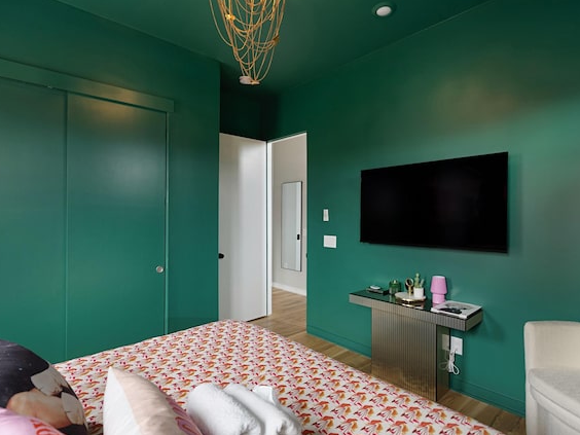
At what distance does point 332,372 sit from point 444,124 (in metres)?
2.10

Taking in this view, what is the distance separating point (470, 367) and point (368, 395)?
5.12 feet

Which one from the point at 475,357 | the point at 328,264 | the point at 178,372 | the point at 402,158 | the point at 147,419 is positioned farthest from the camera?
the point at 328,264

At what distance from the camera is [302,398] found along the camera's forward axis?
1308mm

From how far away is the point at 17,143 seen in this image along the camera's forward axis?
85.5 inches

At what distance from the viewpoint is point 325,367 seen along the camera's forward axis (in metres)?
1.58

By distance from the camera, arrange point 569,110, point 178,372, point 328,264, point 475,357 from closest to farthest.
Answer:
point 178,372
point 569,110
point 475,357
point 328,264

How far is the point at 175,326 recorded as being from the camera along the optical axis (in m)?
2.95

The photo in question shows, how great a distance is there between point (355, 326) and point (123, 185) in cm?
255

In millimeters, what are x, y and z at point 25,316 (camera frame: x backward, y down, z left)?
(-2221, 699, 1876)

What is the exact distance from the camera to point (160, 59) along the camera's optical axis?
284 cm

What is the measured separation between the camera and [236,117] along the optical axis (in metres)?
4.07

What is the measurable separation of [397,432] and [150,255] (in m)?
2.36

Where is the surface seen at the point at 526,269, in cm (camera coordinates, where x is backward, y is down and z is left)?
(-215, 36, -161)

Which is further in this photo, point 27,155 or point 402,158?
point 402,158

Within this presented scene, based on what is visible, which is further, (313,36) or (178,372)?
(313,36)

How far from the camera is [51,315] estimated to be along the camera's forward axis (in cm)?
232

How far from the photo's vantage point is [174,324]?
2945 millimetres

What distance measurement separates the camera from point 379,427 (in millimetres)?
1128

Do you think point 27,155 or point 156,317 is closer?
point 27,155

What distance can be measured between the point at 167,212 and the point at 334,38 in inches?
85.5

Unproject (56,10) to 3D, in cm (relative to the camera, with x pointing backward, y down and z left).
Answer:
(-230, -152, 172)

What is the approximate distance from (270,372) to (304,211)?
418 centimetres
